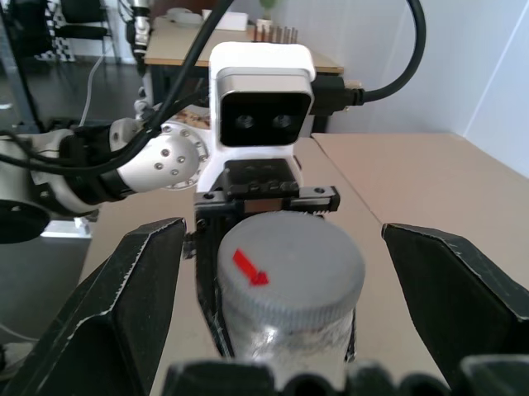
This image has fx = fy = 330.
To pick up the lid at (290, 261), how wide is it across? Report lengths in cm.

I'd say 4.4cm.

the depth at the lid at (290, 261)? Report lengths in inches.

That's 4.1in.

